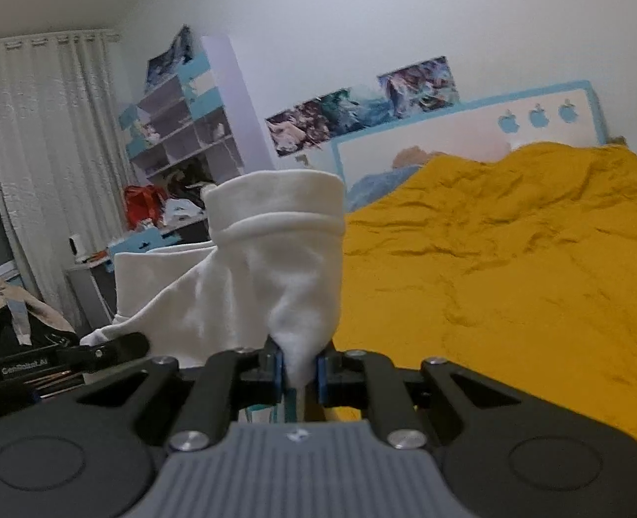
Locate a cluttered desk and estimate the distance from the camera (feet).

(148, 234), 7.0 ft

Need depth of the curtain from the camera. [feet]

7.1 ft.

